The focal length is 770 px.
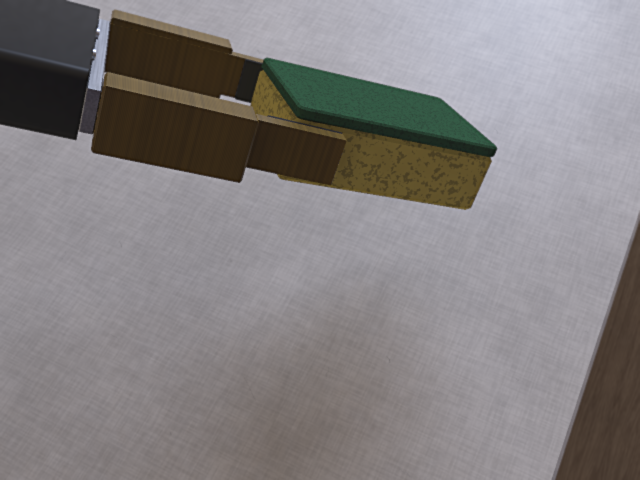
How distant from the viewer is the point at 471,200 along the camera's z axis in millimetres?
401

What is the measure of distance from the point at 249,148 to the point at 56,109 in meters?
0.079

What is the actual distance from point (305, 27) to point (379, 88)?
19.9cm

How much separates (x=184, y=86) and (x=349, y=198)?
143 mm

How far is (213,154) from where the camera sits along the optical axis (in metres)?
0.326

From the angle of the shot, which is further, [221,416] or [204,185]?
[204,185]

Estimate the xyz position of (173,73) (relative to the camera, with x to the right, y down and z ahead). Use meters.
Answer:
(-0.078, -0.089, 0.412)

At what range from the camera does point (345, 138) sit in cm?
36.0

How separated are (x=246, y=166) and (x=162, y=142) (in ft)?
0.136

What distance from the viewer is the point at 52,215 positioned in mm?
512

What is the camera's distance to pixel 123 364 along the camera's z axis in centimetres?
45.4

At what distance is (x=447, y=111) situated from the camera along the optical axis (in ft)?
1.387

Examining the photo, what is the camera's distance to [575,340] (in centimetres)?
45.1

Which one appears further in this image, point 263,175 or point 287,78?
point 263,175

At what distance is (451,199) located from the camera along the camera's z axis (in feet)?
1.302

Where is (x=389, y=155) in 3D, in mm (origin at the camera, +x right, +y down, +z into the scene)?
(34, -41, 372)

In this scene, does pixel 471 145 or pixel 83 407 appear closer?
pixel 471 145

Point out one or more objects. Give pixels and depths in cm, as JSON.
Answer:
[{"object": "sponge", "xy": [381, 134], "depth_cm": 36.5}]
